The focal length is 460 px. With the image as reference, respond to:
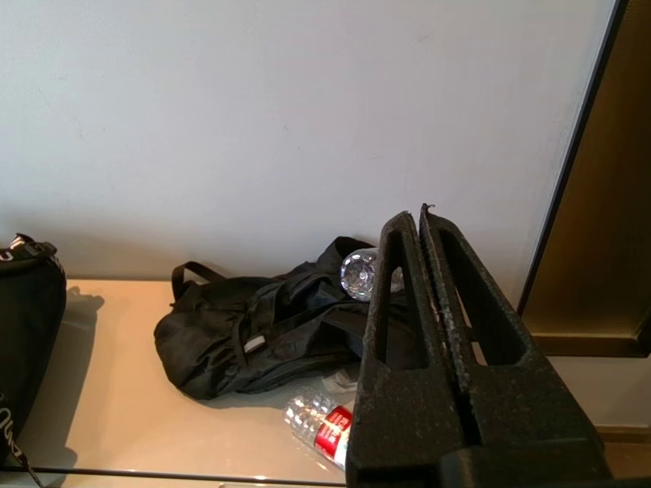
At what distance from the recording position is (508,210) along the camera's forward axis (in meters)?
0.699

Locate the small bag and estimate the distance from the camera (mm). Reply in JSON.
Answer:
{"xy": [255, 337], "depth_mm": 671}

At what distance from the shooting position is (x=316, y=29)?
21.20 inches

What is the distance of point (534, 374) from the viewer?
0.077 meters

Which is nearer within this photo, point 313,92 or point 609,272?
point 313,92

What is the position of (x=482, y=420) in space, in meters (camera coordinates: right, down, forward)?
(0.025, 0.028, 0.071)

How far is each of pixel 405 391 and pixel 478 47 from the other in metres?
0.544

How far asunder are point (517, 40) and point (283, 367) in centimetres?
50.5

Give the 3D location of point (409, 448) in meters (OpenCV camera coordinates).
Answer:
(0.013, 0.031, 0.069)

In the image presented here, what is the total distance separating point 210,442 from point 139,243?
38.0cm

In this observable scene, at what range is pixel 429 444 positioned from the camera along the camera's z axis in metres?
0.069

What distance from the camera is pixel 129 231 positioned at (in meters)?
0.829

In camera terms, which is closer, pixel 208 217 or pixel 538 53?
pixel 538 53

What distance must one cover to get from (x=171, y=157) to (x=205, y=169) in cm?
5.2

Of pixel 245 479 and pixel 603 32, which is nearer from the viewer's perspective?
pixel 603 32

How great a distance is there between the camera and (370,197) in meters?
0.710

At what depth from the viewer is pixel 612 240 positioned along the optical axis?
75.0 cm

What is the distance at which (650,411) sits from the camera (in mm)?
1226
